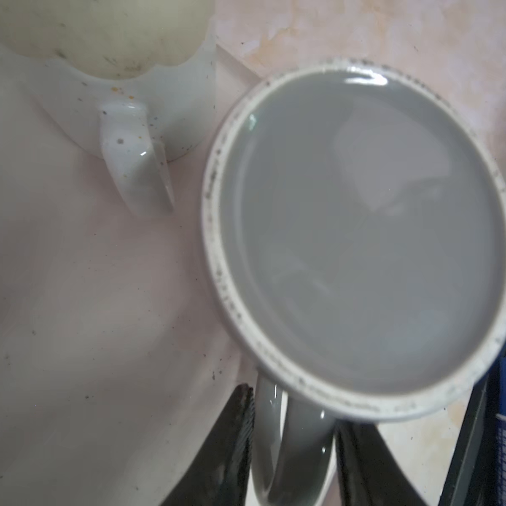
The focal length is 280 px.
To aim the arm at the glossy grey ceramic mug @ <326, 125>, jog it 0.9 cm right and 8.1 cm up.
